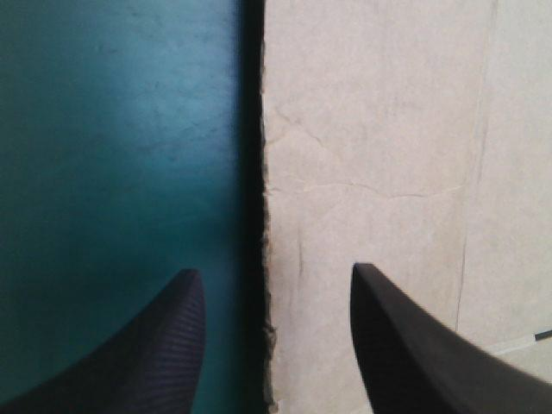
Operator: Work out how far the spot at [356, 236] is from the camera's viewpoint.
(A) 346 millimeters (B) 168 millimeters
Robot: B
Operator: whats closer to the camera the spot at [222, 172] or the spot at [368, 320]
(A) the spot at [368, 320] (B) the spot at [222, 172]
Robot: A
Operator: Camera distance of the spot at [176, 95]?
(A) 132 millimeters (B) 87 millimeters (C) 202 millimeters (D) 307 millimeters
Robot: A
